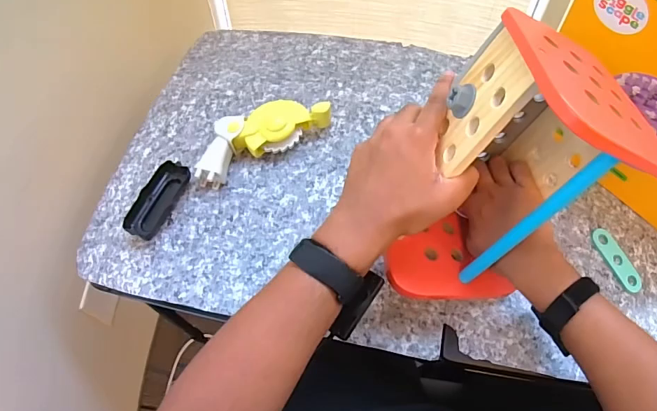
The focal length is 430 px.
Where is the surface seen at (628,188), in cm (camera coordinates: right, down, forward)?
(41.7, -4.5, 50.3)

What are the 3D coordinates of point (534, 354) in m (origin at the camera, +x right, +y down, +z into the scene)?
(0.231, 0.163, 0.421)

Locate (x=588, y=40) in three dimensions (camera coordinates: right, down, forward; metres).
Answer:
(0.289, -0.213, 0.415)

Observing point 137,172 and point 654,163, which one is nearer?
point 654,163

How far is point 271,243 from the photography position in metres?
0.507

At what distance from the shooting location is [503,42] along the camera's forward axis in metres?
0.313

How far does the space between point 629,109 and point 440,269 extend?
0.246 m

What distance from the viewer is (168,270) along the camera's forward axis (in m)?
0.496

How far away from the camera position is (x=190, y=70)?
2.210ft

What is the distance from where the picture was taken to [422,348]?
1.424 feet

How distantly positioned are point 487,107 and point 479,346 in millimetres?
263

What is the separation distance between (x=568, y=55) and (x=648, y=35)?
0.171m

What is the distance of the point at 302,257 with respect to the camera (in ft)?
1.118

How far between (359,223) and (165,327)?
796 mm

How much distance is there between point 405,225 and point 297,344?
0.431 ft

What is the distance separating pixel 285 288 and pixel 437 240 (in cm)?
18.8

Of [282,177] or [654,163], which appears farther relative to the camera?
[282,177]

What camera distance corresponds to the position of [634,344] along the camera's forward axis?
286mm

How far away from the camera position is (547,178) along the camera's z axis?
16.07 inches

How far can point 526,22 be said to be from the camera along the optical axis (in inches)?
11.80
